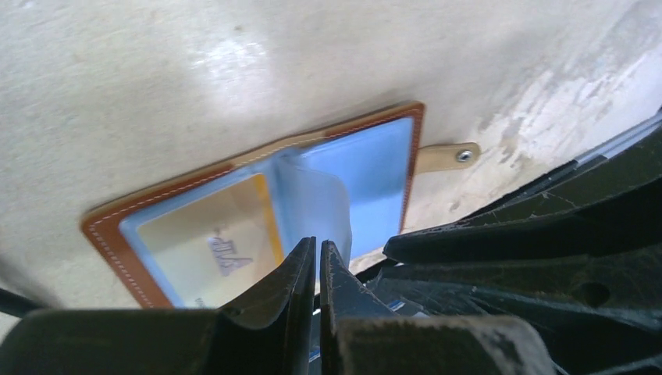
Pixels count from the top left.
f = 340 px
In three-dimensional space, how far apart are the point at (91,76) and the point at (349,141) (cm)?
10.0 centimeters

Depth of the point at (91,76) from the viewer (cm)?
9.8 centimeters

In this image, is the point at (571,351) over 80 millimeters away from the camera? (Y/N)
Y

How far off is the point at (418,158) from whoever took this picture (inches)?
8.4 inches

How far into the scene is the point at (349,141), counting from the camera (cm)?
15.9 centimeters

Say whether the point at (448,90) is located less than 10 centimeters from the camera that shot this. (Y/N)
N

